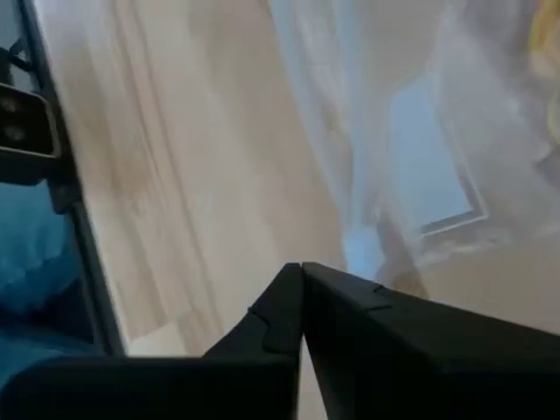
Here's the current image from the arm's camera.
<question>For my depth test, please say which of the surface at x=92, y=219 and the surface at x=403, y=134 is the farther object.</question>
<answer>the surface at x=92, y=219</answer>
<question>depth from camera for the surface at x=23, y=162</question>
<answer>0.185 m</answer>
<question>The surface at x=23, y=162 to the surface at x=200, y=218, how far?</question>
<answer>0.100 m</answer>
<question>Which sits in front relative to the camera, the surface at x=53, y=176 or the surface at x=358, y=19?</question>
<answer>the surface at x=358, y=19</answer>
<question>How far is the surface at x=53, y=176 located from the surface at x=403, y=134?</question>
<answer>0.184 m</answer>
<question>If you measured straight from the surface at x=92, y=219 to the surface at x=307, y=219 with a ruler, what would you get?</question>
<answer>0.122 m</answer>
